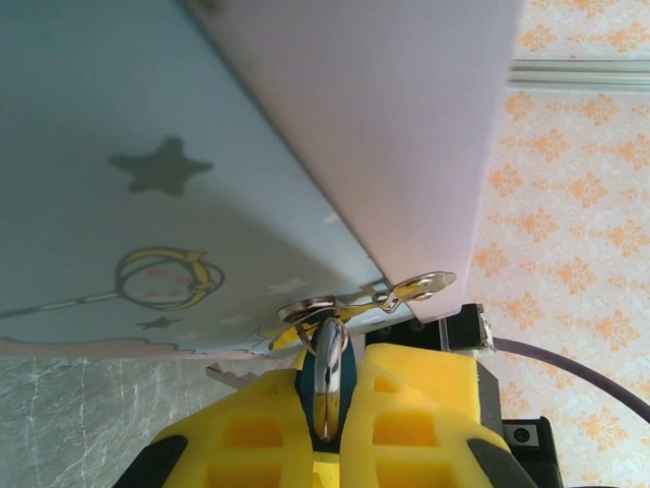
**Question:** Of the two, the surface at 149,372 and the surface at 367,377, which one is farther back?
**Answer:** the surface at 149,372

**Question:** Is the surface at 414,468 less than 3 cm out from the lens?
**Answer:** no

**Question:** Depth reading at the surface at 556,309?
**Answer:** 61.7 cm

**Question:** How far away from the viewer does the surface at 501,184 sit?
**Answer:** 68.6 cm

